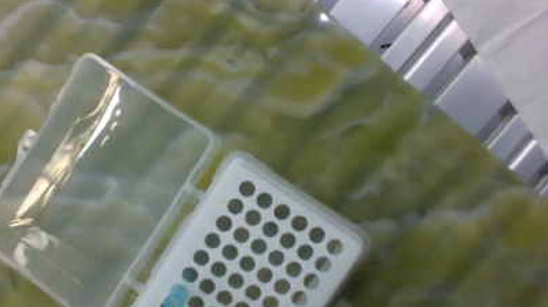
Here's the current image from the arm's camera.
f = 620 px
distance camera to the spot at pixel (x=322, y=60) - 36.2cm
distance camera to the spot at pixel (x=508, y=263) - 37.3cm
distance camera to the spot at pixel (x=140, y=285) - 36.3cm
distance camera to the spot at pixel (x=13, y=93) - 35.7cm
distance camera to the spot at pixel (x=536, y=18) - 36.5cm
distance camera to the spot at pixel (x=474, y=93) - 36.7cm
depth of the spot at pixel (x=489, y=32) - 36.5cm
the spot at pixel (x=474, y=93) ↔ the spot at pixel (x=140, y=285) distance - 22.4cm
